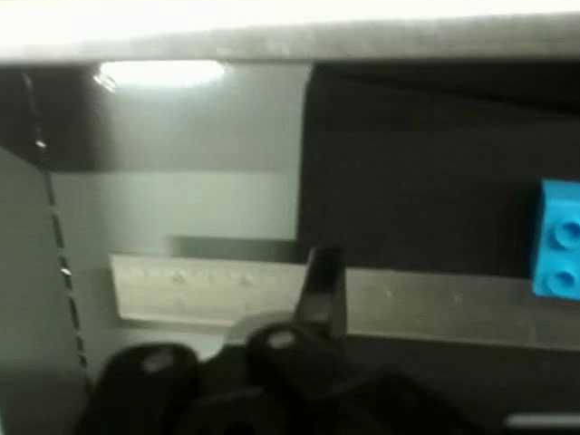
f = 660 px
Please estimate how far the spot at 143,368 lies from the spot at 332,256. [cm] ~5.5cm
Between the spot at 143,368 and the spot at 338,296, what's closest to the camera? The spot at 143,368.
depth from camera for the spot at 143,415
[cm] About 9.6cm.
